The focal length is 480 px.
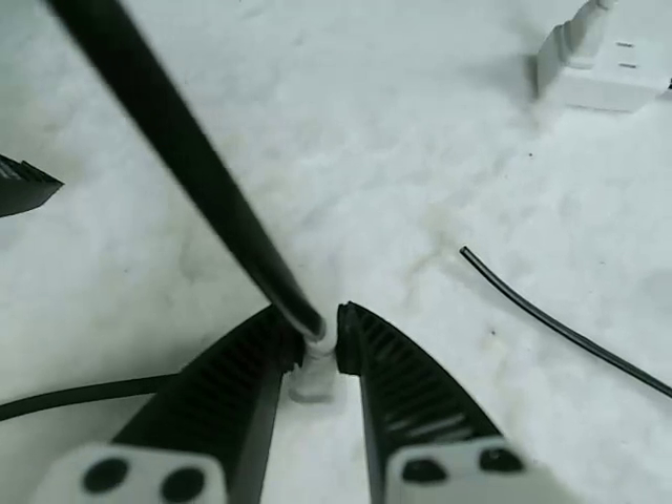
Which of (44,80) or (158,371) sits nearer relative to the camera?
(158,371)

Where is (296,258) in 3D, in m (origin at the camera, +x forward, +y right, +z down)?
(0.184, -0.013, 0.005)

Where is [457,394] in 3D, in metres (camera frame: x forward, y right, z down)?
(0.095, 0.025, 0.030)

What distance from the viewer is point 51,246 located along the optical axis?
182 mm

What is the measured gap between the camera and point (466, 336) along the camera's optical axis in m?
0.176

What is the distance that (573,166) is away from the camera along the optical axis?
204 mm

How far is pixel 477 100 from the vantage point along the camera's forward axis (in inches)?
8.48

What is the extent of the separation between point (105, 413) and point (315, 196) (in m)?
0.109

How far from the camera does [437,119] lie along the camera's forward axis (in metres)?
0.211

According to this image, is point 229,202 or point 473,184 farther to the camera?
point 473,184

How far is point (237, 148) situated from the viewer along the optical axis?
20.2 cm

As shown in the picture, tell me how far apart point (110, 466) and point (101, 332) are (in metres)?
0.109

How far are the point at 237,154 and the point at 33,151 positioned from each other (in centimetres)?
8.4

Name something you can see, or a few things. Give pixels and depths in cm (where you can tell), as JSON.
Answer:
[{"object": "thin black wire", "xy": [557, 324]}, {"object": "white outlet socket", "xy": [599, 68], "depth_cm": 19.8}, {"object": "small white two-prong plug", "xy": [312, 366], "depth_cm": 13.0}]

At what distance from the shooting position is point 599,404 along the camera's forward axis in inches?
6.64

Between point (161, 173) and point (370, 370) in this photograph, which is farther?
point (161, 173)

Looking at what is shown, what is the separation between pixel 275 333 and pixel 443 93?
148 millimetres

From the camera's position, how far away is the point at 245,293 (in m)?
0.179
